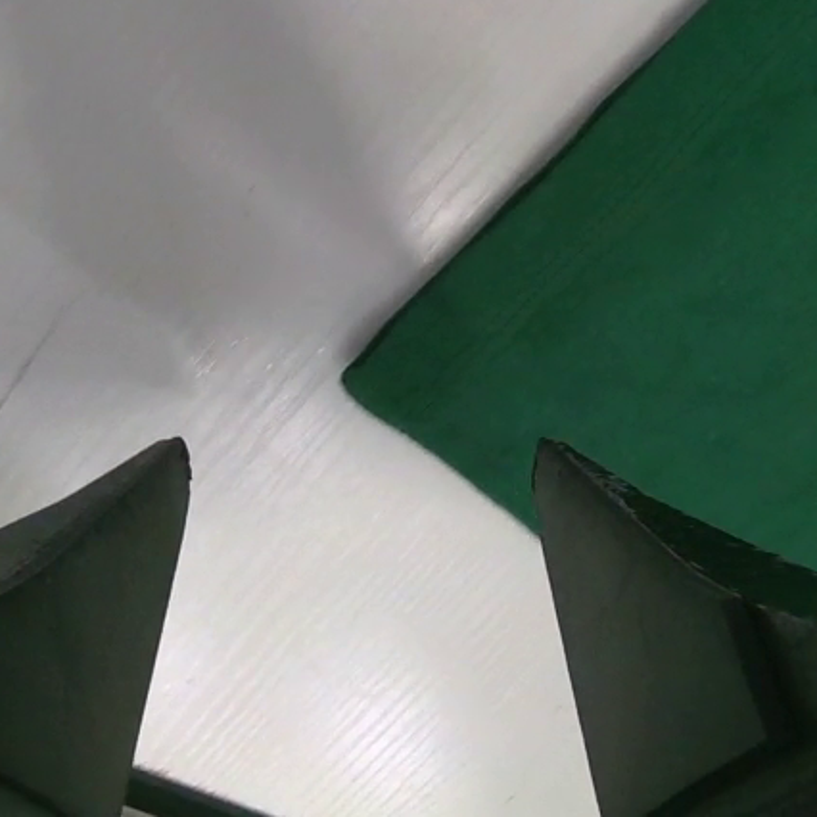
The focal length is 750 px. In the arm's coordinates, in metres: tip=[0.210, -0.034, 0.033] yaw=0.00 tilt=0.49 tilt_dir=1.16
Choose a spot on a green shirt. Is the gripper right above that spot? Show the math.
Green shirt: at (785, 242)
Spot straight below the gripper: (337, 411)
Gap right in the picture ≈ 0.103 m
Gap up in the picture ≈ 0.034 m
Picture right, in the arm's axes = (cos(yaw), sin(yaw)) = (cos(0.00), sin(0.00)) = (1.000, 0.000)
Picture up, in the arm's axes = (-sin(yaw), cos(yaw)) = (0.000, 1.000)
Move = gap right · picture right + gap up · picture up = 0.103 · (1.000, 0.000) + 0.034 · (0.000, 1.000) = (0.103, 0.034) m
Goal = tip + move = (0.210, -0.034) + (0.103, 0.034) = (0.313, 0.000) m
Distance to move = √(0.103² + 0.034²) = 0.108 m
Lined up (within 0.02 m)? 0.108 ≥ 0.02, so no
